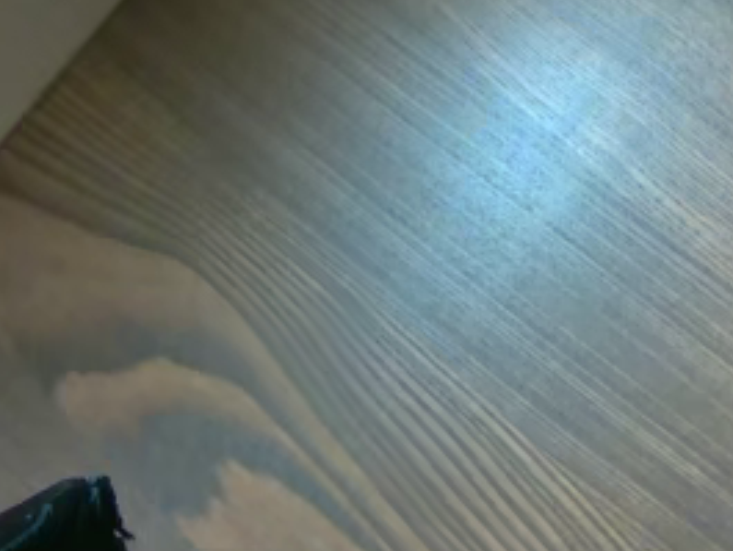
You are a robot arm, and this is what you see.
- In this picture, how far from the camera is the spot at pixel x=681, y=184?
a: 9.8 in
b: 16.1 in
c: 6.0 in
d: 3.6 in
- b: 16.1 in
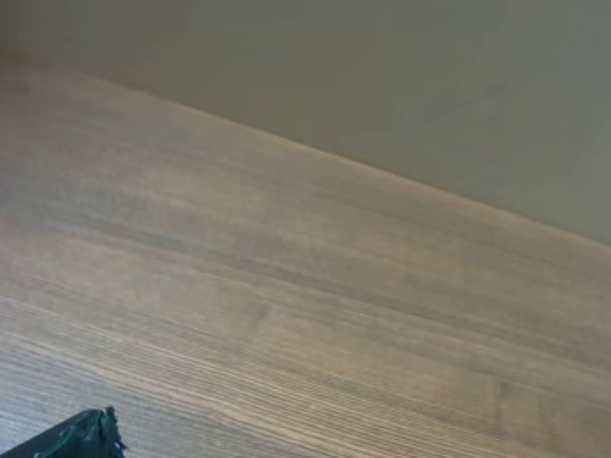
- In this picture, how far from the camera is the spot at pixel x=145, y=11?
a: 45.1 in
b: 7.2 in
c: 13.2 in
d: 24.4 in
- d: 24.4 in
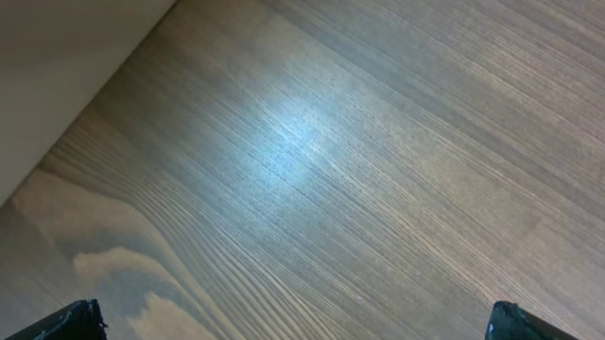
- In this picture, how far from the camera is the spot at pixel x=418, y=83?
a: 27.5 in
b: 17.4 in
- b: 17.4 in
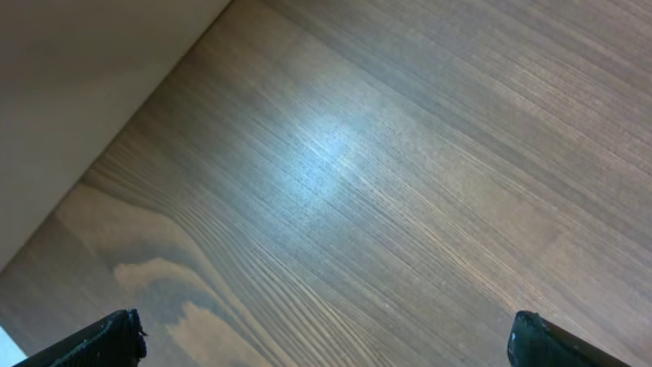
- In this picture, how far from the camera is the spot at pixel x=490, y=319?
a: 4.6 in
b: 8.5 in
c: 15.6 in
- c: 15.6 in
